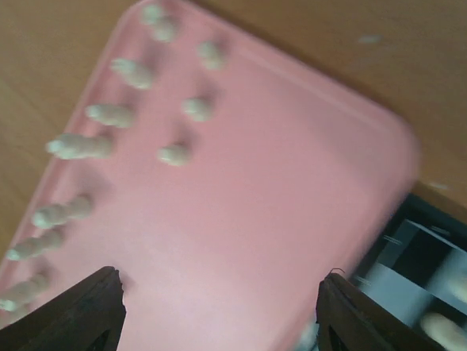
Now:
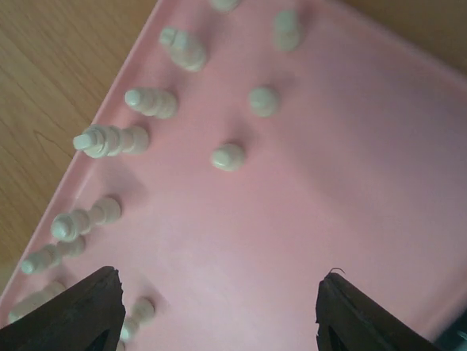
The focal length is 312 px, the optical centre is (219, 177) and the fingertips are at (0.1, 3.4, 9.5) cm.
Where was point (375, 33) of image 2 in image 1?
[278, 56]
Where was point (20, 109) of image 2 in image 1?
[3, 128]
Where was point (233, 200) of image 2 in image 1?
[184, 190]
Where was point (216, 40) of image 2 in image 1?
[160, 64]
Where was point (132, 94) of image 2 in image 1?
[94, 108]
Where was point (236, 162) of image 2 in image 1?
[183, 159]
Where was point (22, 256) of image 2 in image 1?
[8, 247]
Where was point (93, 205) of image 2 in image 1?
[68, 201]
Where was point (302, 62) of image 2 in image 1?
[227, 78]
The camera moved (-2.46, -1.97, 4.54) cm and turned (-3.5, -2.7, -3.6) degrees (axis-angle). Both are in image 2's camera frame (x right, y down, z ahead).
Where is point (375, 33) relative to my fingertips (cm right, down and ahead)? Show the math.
In image 1: (278, 56)
Lens distortion: small
With the camera's turn undone = (278, 56) rotated by (3.5, 2.7, 3.6) degrees = (304, 37)
Disparity in x = 304 − 375 = -71 px
Pixels from centre = 304 − 219 = 85 px
Depth = (focal length × move right − pixels from centre × move ahead) ÷ disparity = (312 × (-2.46) − 85 × 4.54) ÷ (-71) = (-767.52 − 385.9) ÷ (-71) = -1153.42 ÷ (-71) = 16.2 cm
Right of the camera ≈ 8.2 cm
Down from the camera ≈ -7.6 cm
Offset = (right, down, depth) − fingertips = (8.2, -7.6, 16.2) − (0.1, 3.4, 9.5) = (8.1, -11.0, 6.7) cm
Between the fingers? no
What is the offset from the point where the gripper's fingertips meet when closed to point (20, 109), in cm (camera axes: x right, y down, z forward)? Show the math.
In image 1: (3, 128)
Lens distortion: small
With the camera's turn undone = (3, 128) rotated by (3.5, 2.7, 3.6) degrees = (26, 97)
Disparity in y = 97 − 109 = -12 px
Pixels from centre = 97 − 177 = -80 px
Depth = (focal length × move down − pixels from centre × move ahead) ÷ disparity = (312 × (-1.97) − (-80) × 4.54) ÷ (-12) = (-614.64 − (-363.2)) ÷ (-12) = -251.44 ÷ (-12) = 21.0 cm
Right of the camera ≈ -13.6 cm
Down from the camera ≈ -4.6 cm
Offset = (right, down, depth) − fingertips = (-13.6, -4.6, 21.0) − (0.1, 3.4, 9.5) = (-13.7, -8.0, 11.5) cm
Between the fingers? no
